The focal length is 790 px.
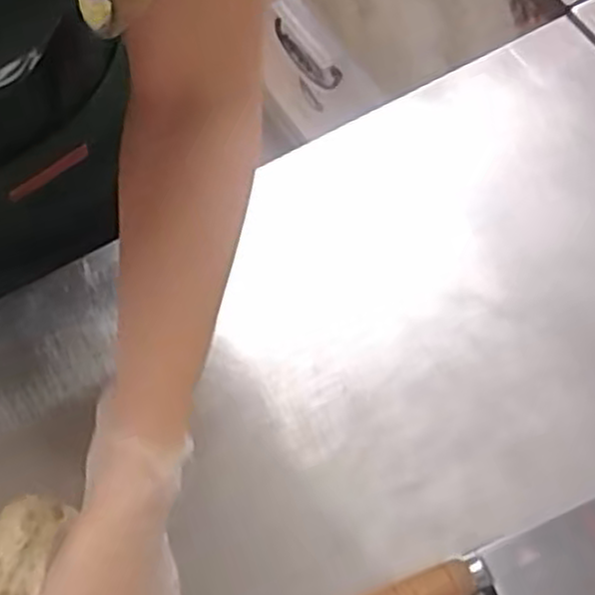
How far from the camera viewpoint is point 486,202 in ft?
2.218

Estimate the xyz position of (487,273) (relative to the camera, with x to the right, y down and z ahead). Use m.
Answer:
(0.151, -0.021, 0.645)

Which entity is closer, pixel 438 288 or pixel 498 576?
pixel 498 576

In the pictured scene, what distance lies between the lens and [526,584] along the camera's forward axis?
548 millimetres

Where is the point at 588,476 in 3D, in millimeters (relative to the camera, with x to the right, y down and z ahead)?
(205, 125, 592)

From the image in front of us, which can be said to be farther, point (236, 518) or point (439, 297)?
point (439, 297)

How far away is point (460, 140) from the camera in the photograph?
69.2 cm

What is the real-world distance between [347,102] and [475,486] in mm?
665

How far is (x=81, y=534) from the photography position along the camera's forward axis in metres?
0.402

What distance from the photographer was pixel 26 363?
1.857 feet

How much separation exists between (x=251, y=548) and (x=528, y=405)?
0.228 meters

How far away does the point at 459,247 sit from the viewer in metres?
0.650

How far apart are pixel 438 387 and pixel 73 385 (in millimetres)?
267

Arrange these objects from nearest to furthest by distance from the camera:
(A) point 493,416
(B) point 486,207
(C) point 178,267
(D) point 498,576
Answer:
1. (C) point 178,267
2. (D) point 498,576
3. (A) point 493,416
4. (B) point 486,207

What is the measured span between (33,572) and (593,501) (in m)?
0.379

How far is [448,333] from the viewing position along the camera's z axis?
24.31 inches

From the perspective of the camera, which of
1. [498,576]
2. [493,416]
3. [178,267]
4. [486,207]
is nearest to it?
[178,267]

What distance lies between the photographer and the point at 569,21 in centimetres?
74.6

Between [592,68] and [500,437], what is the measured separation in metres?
0.360

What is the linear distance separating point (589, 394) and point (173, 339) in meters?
0.355

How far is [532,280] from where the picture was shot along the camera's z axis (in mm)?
650

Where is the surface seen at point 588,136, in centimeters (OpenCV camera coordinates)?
(25.4, -14.3, 70.5)
